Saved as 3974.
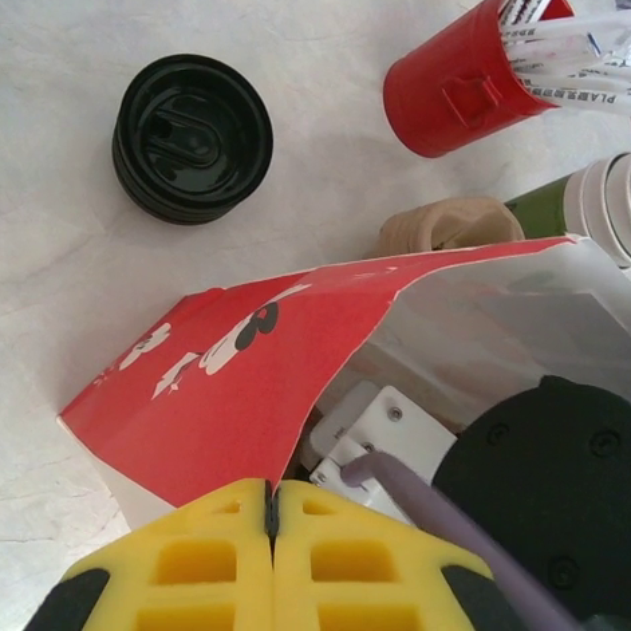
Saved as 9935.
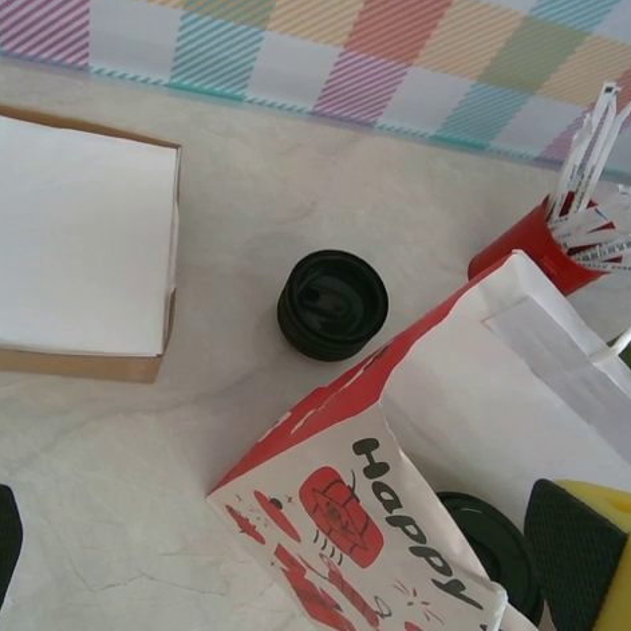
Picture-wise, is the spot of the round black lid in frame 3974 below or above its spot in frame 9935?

Above

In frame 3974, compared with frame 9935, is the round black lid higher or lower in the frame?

Higher

